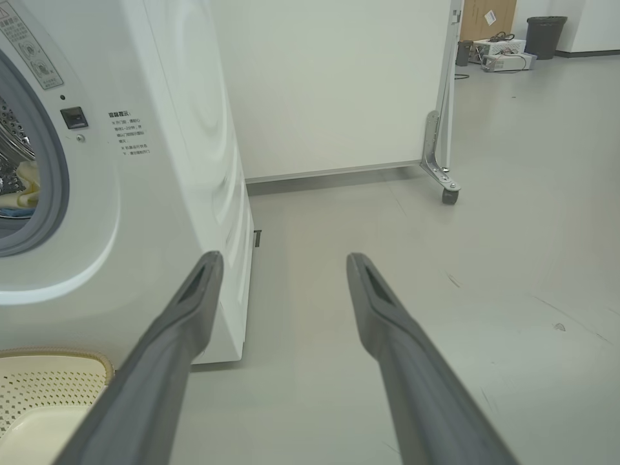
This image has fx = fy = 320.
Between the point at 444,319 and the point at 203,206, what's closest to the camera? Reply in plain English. The point at 203,206, I think.
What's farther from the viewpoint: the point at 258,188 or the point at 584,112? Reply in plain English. The point at 584,112 lies farther out.
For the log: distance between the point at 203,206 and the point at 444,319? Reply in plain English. Looks like 482 millimetres.
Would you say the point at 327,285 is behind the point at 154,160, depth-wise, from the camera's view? yep
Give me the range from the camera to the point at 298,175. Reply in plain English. I'd say 991 millimetres.
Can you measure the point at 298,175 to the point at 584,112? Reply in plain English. About 1347 millimetres apart.
